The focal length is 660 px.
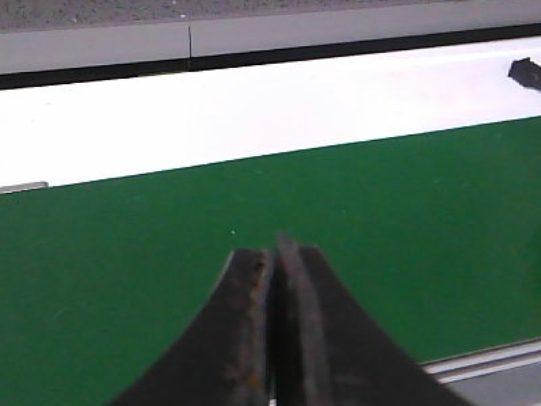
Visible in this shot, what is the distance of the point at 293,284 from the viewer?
104mm

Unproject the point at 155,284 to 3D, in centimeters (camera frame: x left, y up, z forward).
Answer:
(5.8, -4.0, 33.9)

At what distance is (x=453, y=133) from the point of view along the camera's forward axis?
0.424 meters

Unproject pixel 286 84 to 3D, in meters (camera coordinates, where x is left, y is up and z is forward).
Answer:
(-0.014, 0.101, 0.563)

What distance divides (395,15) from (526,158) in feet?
0.740

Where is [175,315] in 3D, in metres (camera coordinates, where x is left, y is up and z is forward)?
(0.046, -0.054, 0.327)

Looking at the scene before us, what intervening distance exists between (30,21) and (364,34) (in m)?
0.285

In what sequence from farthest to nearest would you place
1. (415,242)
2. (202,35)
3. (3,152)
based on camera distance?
(202,35) → (3,152) → (415,242)

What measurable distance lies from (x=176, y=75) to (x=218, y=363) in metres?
0.509

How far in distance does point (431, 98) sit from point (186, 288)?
1.023 ft

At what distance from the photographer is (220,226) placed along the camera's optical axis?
0.365 metres

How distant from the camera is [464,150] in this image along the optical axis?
0.415m

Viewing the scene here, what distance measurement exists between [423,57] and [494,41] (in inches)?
3.04

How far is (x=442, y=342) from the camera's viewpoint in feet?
1.060

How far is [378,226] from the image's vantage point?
370 mm

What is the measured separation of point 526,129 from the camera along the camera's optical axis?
43.0 centimetres

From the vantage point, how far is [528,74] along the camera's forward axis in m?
0.567

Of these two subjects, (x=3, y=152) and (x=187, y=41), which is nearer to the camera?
(x=3, y=152)

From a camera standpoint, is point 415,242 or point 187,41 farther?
point 187,41

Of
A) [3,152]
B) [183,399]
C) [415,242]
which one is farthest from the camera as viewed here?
[3,152]

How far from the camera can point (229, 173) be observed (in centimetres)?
39.3

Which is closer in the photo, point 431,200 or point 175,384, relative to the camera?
point 175,384
